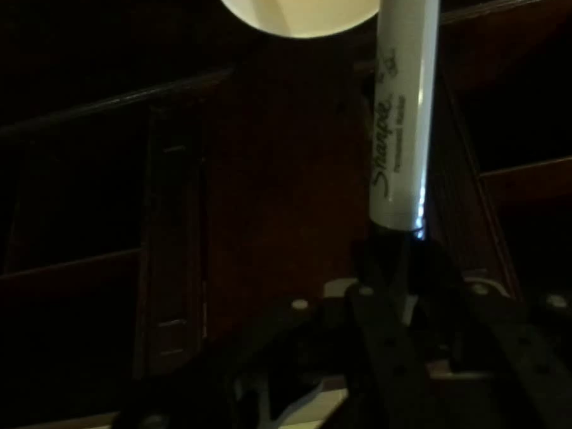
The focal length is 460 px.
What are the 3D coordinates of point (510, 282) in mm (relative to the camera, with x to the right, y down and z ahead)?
(139, 42, 280)

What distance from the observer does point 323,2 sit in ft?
0.706

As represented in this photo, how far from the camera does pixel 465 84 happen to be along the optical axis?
0.406 m

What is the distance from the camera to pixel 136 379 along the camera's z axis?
0.304 metres

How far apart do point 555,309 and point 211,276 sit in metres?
0.240

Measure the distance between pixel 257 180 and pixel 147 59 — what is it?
0.459ft

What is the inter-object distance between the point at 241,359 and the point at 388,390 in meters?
0.035

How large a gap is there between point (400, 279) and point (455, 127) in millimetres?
222

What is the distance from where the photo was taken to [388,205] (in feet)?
0.505

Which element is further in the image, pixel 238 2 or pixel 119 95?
pixel 119 95

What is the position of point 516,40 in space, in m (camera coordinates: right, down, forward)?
(0.188, -0.142, 0.368)

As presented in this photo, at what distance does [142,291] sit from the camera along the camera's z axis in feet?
1.074

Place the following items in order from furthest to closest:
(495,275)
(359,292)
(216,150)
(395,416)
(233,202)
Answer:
(216,150) > (233,202) > (495,275) > (359,292) > (395,416)

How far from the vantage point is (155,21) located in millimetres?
339

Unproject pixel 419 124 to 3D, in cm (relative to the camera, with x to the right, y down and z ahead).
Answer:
(4.1, -2.8, 14.2)

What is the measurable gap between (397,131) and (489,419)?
8.9 cm

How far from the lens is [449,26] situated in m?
0.353

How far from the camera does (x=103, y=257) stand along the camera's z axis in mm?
355

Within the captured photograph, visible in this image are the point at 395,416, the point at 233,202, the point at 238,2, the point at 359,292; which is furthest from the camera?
the point at 233,202

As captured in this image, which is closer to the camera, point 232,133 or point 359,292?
point 359,292

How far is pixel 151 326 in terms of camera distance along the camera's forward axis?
1.041 feet

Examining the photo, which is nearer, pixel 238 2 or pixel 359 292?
pixel 359 292

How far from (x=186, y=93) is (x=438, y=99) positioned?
20.4 cm
